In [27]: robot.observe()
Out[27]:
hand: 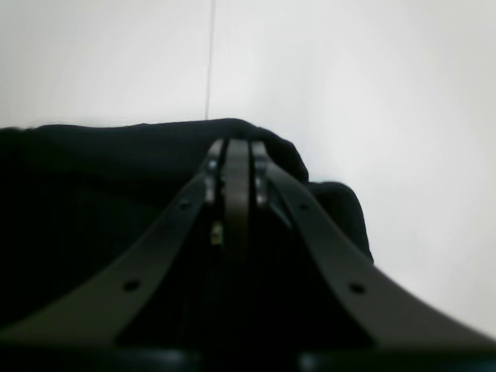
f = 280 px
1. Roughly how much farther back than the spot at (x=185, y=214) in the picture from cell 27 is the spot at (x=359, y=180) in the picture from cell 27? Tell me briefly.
The spot at (x=359, y=180) in the picture from cell 27 is 140 millimetres farther back.
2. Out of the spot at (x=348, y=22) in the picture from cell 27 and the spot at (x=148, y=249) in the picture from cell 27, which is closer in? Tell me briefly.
Should be the spot at (x=148, y=249) in the picture from cell 27.
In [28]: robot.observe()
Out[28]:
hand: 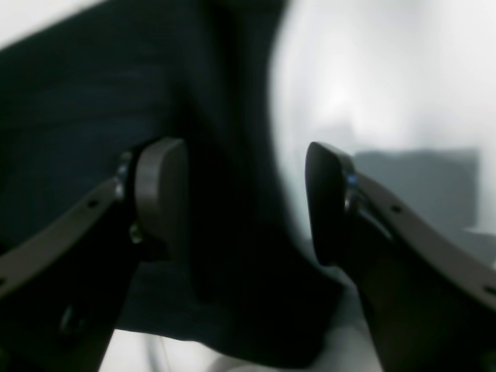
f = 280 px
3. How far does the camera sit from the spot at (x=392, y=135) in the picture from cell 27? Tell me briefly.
Roughly 222 millimetres.
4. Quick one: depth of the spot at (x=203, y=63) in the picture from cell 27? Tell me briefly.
The depth is 263 millimetres.
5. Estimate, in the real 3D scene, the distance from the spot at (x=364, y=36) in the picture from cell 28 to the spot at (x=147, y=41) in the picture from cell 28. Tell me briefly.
Best guess: 91 millimetres.
